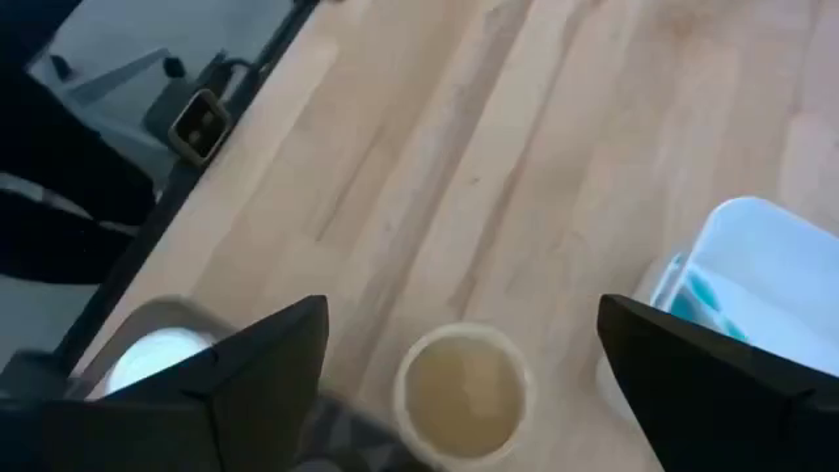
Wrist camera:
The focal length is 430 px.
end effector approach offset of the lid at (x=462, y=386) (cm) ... 5
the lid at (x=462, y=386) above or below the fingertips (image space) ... below
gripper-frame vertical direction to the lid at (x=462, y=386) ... down
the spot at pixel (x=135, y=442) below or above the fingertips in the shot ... below
